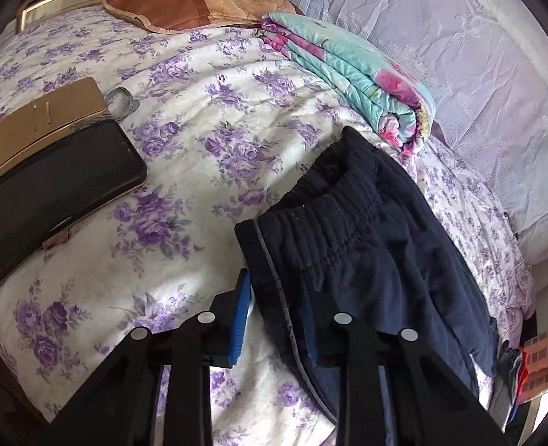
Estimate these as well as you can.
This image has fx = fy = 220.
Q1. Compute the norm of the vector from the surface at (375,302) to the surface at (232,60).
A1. 35.1 centimetres.

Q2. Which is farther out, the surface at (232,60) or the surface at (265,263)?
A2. The surface at (232,60).

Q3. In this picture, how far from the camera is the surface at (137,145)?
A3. 15.0 centimetres.

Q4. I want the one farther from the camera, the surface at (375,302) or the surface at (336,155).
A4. The surface at (336,155).

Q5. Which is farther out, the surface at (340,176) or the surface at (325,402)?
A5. The surface at (340,176).

